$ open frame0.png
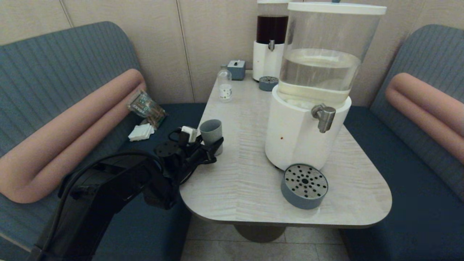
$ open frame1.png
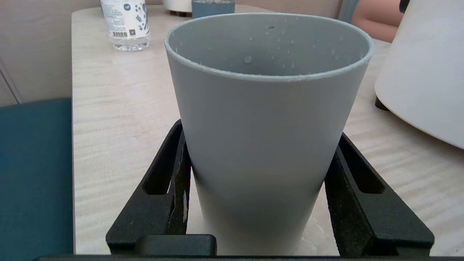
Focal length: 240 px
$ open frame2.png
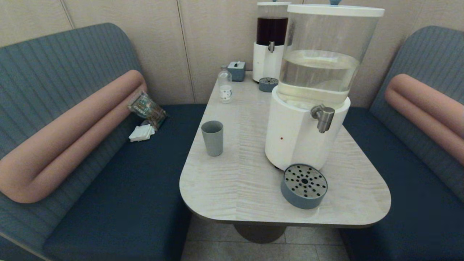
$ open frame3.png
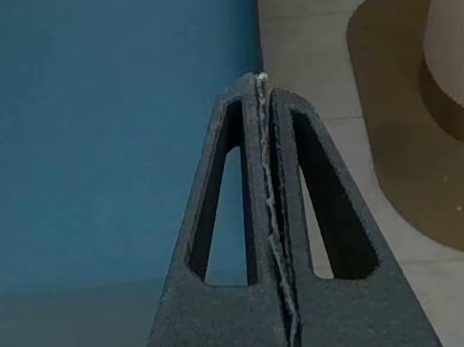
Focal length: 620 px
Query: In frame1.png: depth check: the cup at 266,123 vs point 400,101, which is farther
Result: Point 400,101.
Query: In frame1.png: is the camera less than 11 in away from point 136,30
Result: No.
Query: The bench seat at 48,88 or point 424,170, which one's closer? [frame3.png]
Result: The bench seat at 48,88.
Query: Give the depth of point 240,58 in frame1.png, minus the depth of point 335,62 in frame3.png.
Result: -45.8 in.
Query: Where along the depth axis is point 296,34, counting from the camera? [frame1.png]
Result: 4.8 in.
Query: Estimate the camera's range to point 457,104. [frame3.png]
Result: 44.1 in.
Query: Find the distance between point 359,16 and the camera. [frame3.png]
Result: 52.0 in.
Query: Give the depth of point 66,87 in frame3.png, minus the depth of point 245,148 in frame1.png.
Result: 26.1 in.
